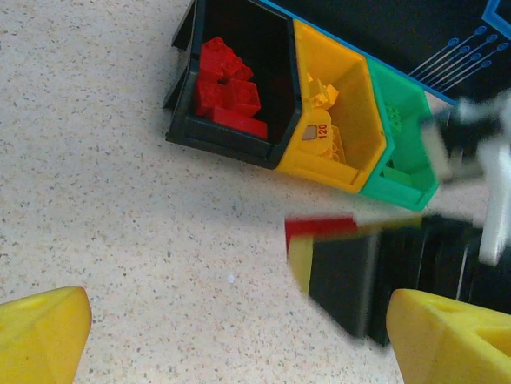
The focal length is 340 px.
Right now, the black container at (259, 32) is 37.8 centimeters from the gripper tips.
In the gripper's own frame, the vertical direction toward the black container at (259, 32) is up.
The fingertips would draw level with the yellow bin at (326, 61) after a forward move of 40.0 centimeters.
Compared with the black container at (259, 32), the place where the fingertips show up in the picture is lower.
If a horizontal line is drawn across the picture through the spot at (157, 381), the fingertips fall above it.
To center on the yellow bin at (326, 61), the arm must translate right.
